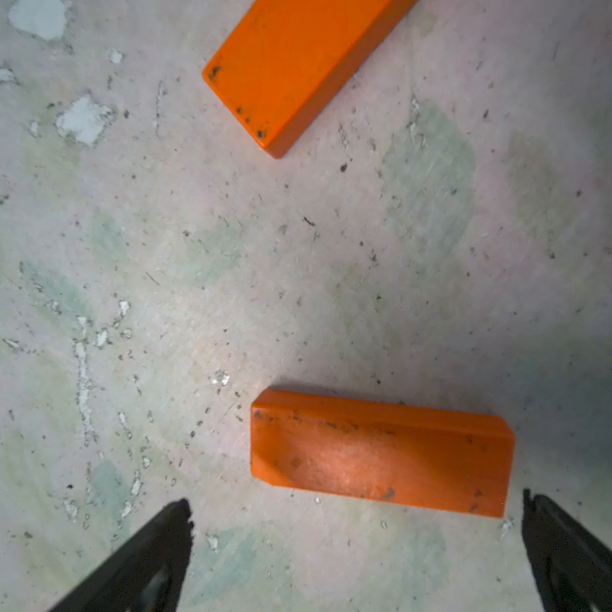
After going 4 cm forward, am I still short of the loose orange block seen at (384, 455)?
no
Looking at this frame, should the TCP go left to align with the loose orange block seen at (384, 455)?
no
